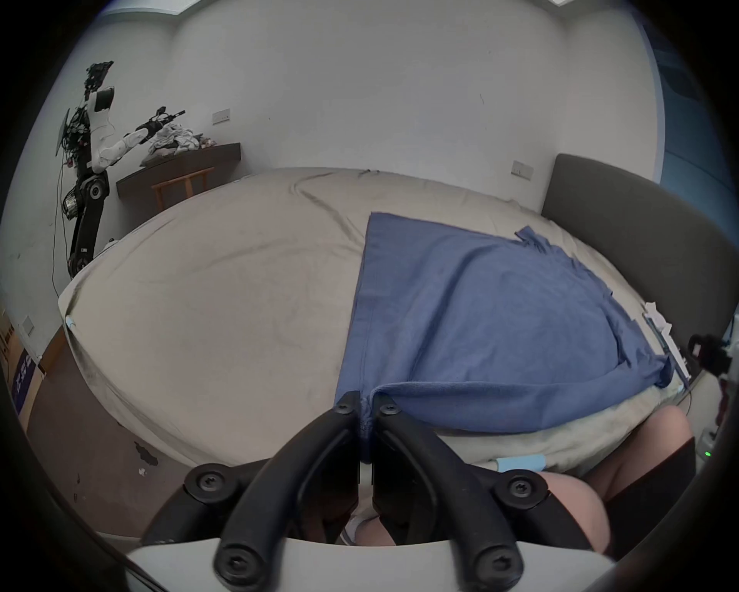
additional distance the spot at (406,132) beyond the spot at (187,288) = 85.0 cm
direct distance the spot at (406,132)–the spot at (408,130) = 2.3 cm
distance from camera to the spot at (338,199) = 62.6 cm
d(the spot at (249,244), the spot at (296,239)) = 9.0 cm
